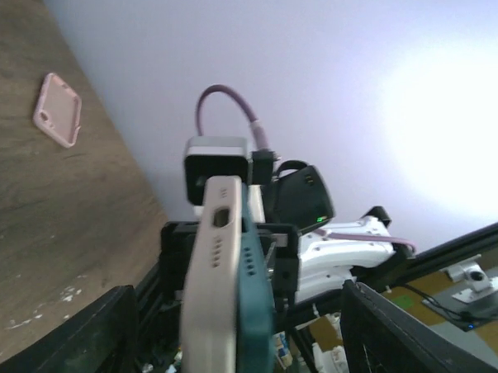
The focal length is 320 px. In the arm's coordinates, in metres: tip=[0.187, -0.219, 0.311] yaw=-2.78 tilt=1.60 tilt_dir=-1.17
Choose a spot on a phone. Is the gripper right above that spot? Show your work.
Phone: at (258, 315)
Spot straight below the gripper: left of the picture
Error right in the picture ≈ -0.011 m (measured parallel to the ground, though from here the point appears right of the landing spot)
Error up in the picture ≈ -0.020 m
Picture right, in the arm's axes = (cos(yaw), sin(yaw)) = (cos(-2.78), sin(-2.78)) = (-0.935, -0.354)
Picture up, in the arm's axes = (-sin(yaw), cos(yaw)) = (0.354, -0.935)
Move = error right · picture right + error up · picture up = -0.011 · (-0.935, -0.354) + (-0.020) · (0.354, -0.935) = (0.003, 0.023) m
Goal = tip + move = (0.187, -0.219) + (0.003, 0.023) = (0.190, -0.196) m
Length of the move = √(0.003² + 0.023²) = 0.023 m
Lined up (within 0.02 m)? 0.023 ≥ 0.02, so no
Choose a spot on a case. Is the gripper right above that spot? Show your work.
Case: at (211, 298)
Spot straight below the gripper: left of the picture
Error right in the picture ≈ -0.017 m (measured parallel to the ground, though from here the point appears right of the landing spot)
Error up in the picture ≈ -0.017 m
Picture right, in the arm's axes = (cos(yaw), sin(yaw)) = (cos(-2.78), sin(-2.78)) = (-0.935, -0.354)
Picture up, in the arm's axes = (-sin(yaw), cos(yaw)) = (0.354, -0.935)
Move = error right · picture right + error up · picture up = -0.017 · (-0.935, -0.354) + (-0.017) · (0.354, -0.935) = (0.010, 0.022) m
Goal = tip + move = (0.187, -0.219) + (0.010, 0.022) = (0.197, -0.197) m
Length of the move = √(0.010² + 0.022²) = 0.024 m
Lined up (within 0.02 m)? 0.024 ≥ 0.02, so no
